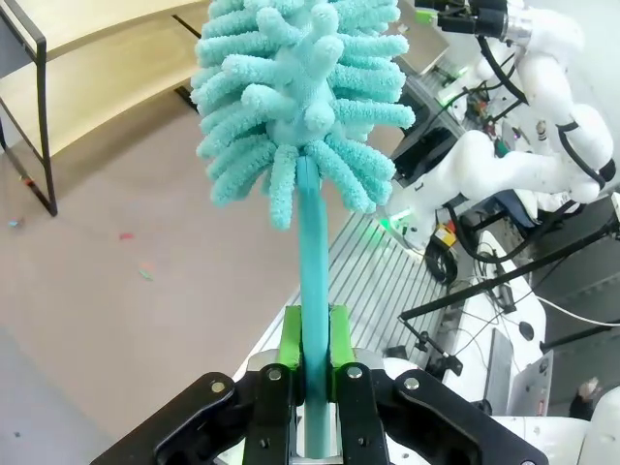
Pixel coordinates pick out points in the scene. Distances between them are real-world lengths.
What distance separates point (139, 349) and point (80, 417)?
15.5cm

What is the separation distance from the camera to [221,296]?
2.002ft

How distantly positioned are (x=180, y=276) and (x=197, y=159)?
0.254m

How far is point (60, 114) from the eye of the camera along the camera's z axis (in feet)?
1.303

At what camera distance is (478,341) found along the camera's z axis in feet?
3.360

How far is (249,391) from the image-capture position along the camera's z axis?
9.9cm

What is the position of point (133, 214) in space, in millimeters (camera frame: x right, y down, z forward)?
(-320, -42, 574)

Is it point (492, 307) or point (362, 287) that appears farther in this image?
point (492, 307)

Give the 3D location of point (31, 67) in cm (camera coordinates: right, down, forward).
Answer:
(-45.4, -27.6, 38.7)

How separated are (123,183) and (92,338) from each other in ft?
0.936

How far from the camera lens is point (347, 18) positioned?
4.06 inches

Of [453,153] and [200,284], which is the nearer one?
[200,284]

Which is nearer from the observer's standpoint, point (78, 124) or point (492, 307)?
point (78, 124)

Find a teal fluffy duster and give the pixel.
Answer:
[299,98]

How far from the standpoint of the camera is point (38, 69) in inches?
9.39

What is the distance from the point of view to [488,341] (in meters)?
1.058

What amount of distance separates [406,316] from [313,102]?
83.4 centimetres

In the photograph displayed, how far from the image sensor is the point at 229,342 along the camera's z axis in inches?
22.98
